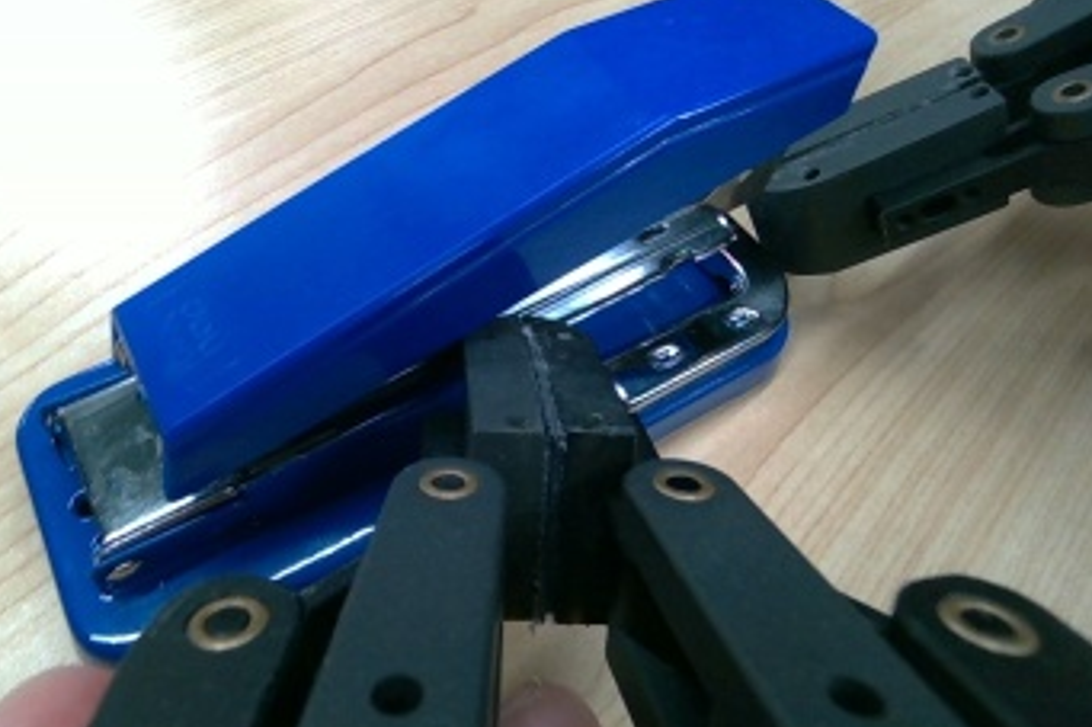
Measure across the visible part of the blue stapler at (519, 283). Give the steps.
Actual size ≈ 13.0 cm
Edge pixels: (47, 541), (848, 104)
Apparent size = √((848 − 47)² + (541 − 104)²) = 912 px
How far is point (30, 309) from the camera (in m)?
0.131
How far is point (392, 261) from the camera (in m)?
0.085
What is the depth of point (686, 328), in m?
0.121
